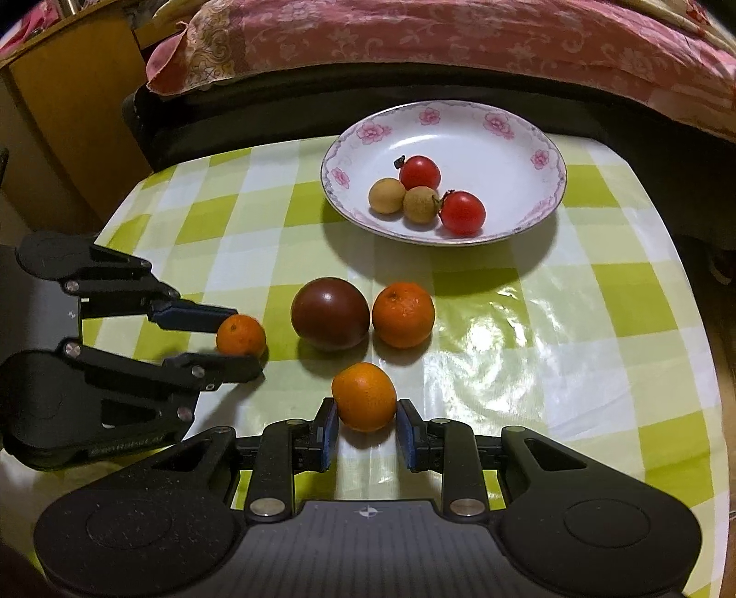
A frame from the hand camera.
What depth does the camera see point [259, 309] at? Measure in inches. 8.7
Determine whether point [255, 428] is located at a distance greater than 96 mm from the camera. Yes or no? yes
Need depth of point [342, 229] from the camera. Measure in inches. 9.7
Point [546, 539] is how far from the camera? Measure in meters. 0.043
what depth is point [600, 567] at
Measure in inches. 1.3
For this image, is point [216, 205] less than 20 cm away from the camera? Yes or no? no
